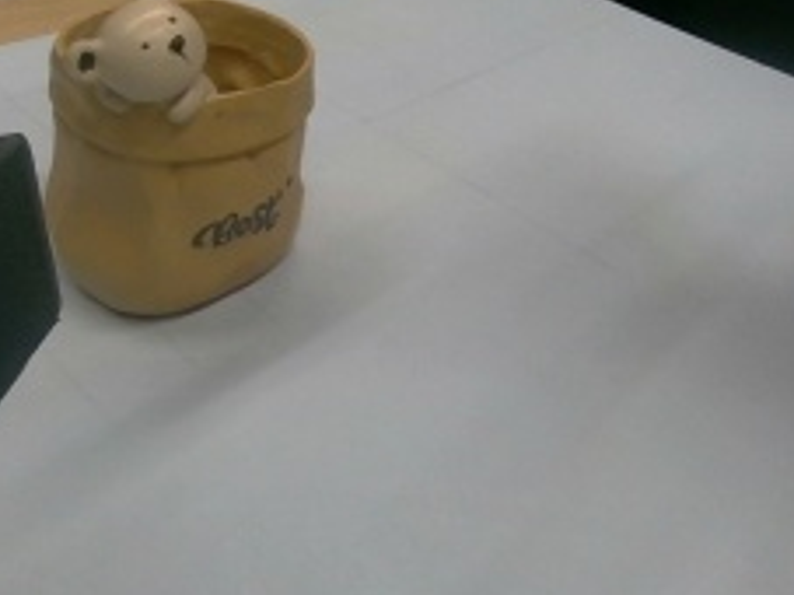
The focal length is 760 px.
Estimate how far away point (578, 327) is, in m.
0.274
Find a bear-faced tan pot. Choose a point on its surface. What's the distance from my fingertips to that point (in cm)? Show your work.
Where the fingertips would meet: pixel (426, 178), depth ≈ 10.8 cm
Bear-faced tan pot: pixel (180, 162), depth ≈ 21.1 cm
Forward = object depth - fingertip depth = 21.1 - 10.8 = 10.3 cm
Right of the fingertips ≈ -6.4 cm
Down from the fingertips ≈ -0.9 cm
Total distance = sqrt(forward^2 + right^2 + down^2) = sqrt(10.3^2 + (-6.4)^2 + (-0.9)^2) = 12.2 cm
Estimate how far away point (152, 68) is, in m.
0.185
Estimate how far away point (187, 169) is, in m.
0.214
